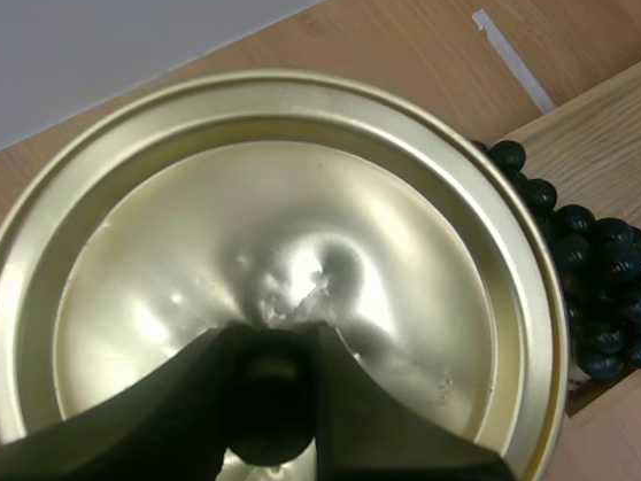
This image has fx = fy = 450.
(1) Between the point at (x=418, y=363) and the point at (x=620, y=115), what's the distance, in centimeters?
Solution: 26.0cm.
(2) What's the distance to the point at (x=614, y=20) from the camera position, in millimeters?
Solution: 328mm.
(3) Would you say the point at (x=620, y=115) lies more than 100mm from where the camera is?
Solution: Yes.
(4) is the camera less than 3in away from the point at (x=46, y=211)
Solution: No.
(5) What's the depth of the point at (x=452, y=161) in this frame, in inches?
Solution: 6.0in.
